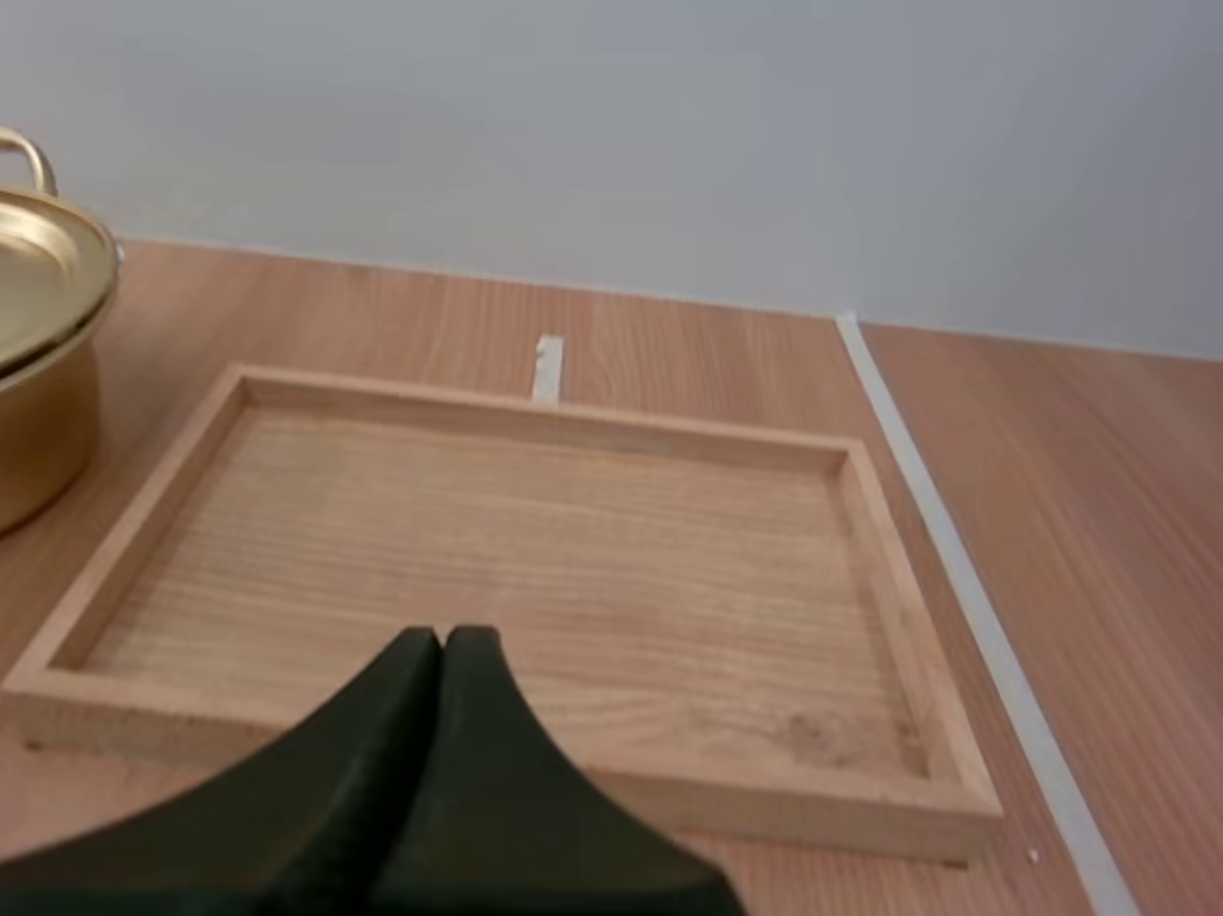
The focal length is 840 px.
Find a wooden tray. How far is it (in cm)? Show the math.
Location: (700, 595)
Endpoints: (97, 551), (943, 656)
Span in the image = sqrt((943 - 97)^2 + (656 - 551)^2) = 852 px
True span ≈ 26.0 cm
Distance = focal length * true span / span in the image = 840 * 26.0 / 852 = 25.6 cm
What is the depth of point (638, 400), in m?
0.389
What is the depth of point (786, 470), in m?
0.337
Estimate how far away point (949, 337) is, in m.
0.464
